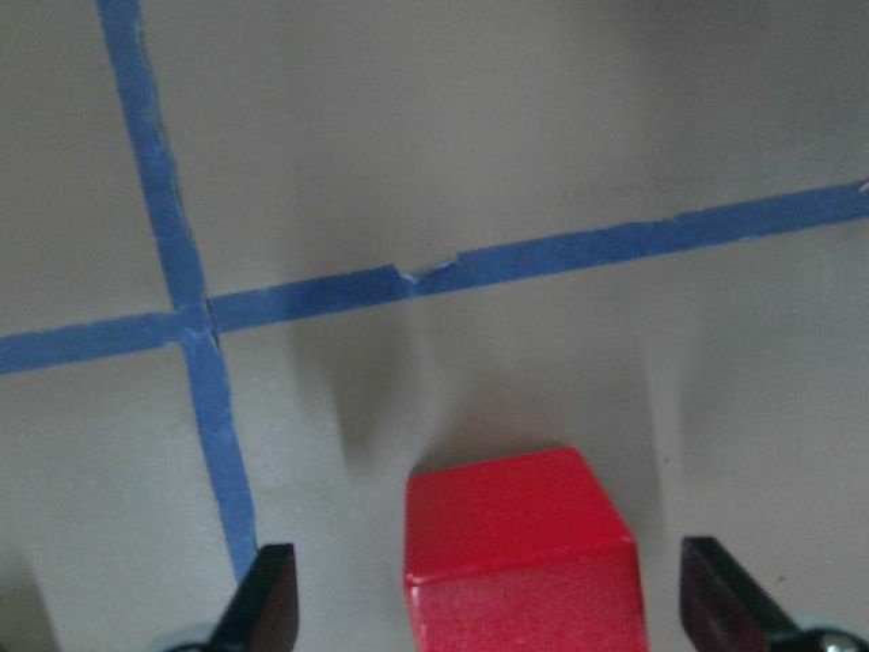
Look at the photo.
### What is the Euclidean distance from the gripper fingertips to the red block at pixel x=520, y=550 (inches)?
1.1 inches

